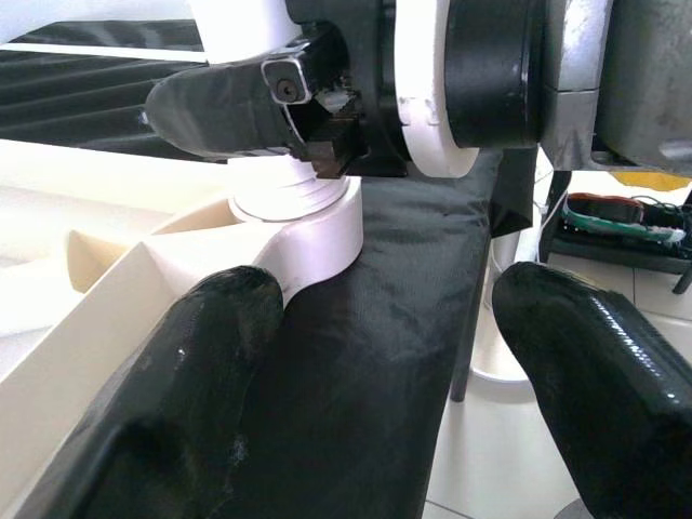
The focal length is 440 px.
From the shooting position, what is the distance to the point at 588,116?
8.4 centimetres

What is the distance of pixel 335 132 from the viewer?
0.328 ft

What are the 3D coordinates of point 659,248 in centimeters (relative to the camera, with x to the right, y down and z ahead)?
(61.2, -2.0, 87.1)

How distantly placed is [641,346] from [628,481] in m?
0.019

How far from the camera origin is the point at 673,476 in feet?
0.181

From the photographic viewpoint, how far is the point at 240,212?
177 millimetres

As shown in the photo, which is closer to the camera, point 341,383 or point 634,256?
point 341,383

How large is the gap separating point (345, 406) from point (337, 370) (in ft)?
0.050

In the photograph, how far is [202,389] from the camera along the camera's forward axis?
0.062 m

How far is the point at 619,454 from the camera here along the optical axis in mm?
63

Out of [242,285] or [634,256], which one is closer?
[242,285]

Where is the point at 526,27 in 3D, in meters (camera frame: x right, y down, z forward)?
(0.033, -0.043, 0.082)

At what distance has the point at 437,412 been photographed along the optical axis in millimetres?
155

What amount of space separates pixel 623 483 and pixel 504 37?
78mm

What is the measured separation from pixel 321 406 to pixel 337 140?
0.100 m

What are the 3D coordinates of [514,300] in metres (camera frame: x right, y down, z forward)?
(0.034, 0.009, 0.091)

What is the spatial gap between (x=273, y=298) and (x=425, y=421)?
8.3 centimetres

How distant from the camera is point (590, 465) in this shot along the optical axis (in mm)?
68

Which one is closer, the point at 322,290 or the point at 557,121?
the point at 557,121

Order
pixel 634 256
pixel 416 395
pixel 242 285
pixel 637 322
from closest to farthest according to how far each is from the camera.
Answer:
pixel 637 322
pixel 242 285
pixel 416 395
pixel 634 256

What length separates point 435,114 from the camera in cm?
9.2

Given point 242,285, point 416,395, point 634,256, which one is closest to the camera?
point 242,285
